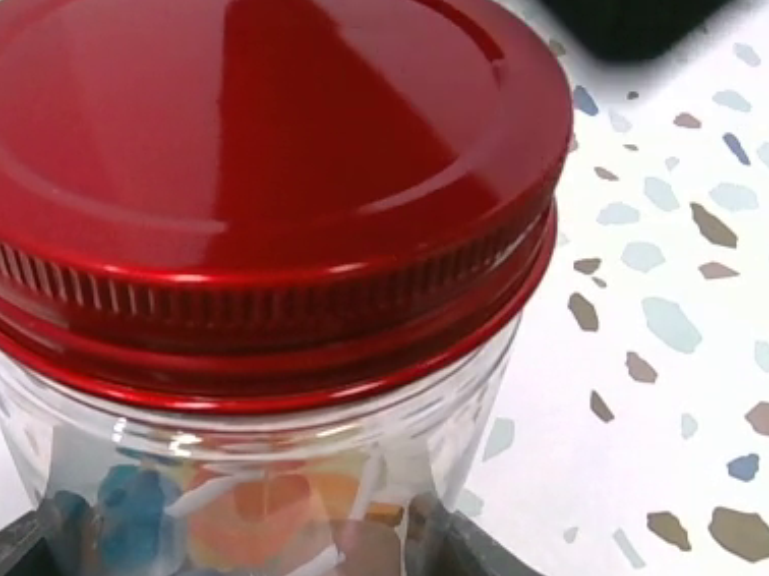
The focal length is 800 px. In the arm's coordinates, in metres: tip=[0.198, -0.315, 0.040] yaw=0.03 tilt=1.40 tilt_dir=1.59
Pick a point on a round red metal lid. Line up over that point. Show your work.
Round red metal lid: pixel (241, 121)
Going straight down, the gripper lands at: (250, 522)
Offset right in the picture ≈ -0.007 m
Offset up in the picture ≈ -0.001 m
Picture right, in the arm's axes = (cos(yaw), sin(yaw)) = (cos(0.03), sin(0.03)) = (1.000, 0.030)
Picture up, in the arm's axes = (-sin(yaw), cos(yaw)) = (-0.030, 1.000)
Move = offset right × picture right + offset up × picture up = -0.007 × (1.000, 0.030) + (-0.001) × (-0.030, 1.000) = (-0.007, -0.001) m
New position = tip + move = (0.198, -0.315) + (-0.007, -0.001) = (0.191, -0.316) m
Length of the move = √((-0.007)² + (-0.001)²) = 0.007 m
Already lined up (within 0.02 m)? 0.007 < 0.02, so yes
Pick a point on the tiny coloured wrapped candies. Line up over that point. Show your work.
Tiny coloured wrapped candies: pixel (241, 560)
Going straight down, the gripper lands at: (250, 522)
Offset right in the picture ≈ -0.004 m
Offset up in the picture ≈ -0.028 m
Picture right, in the arm's axes = (cos(yaw), sin(yaw)) = (cos(0.03), sin(0.03)) = (1.000, 0.030)
Picture up, in the arm's axes = (-sin(yaw), cos(yaw)) = (-0.030, 1.000)
Move = offset right × picture right + offset up × picture up = -0.004 × (1.000, 0.030) + (-0.028) × (-0.030, 1.000) = (-0.003, -0.028) m
New position = tip + move = (0.198, -0.315) + (-0.003, -0.028) = (0.195, -0.343) m
Length of the move = √((-0.003)² + (-0.028)²) = 0.028 m
Already lined up (within 0.02 m)? 0.028 ≥ 0.02, so no
